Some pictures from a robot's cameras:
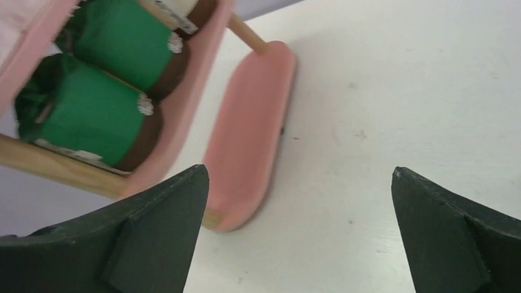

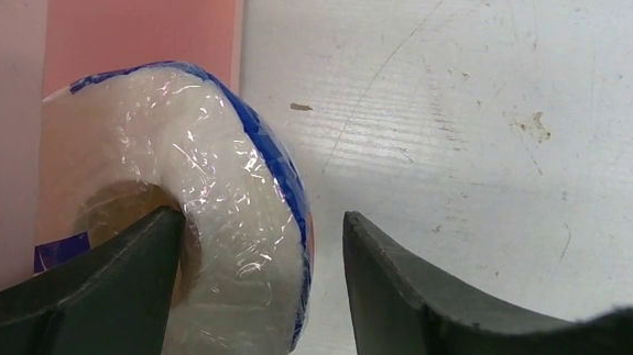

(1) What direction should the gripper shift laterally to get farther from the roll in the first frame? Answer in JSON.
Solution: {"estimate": "right"}
